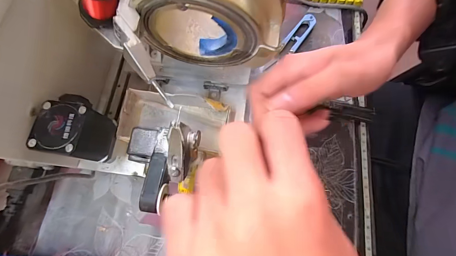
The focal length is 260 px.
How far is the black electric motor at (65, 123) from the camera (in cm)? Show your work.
Opposite edges: (33, 122), (115, 138)
True size ~ 7.6 cm
Size in the image = sqrt((115 - 33)**2 + (138 - 122)**2) = 84 px
Distance from the camera = focal length * true size / size in the image = 260 * 7.6 / 84 = 23.5 cm
